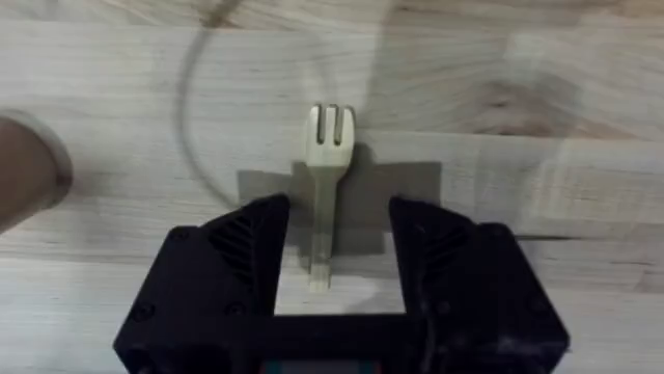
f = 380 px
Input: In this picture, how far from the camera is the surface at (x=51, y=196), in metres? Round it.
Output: The camera is 0.20 m from the surface at (x=51, y=196).
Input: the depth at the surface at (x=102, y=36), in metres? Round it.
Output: Estimated at 0.18 m.
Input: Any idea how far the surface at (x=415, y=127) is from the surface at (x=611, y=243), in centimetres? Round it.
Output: approx 13 cm
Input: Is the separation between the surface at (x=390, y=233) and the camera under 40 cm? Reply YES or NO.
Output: YES
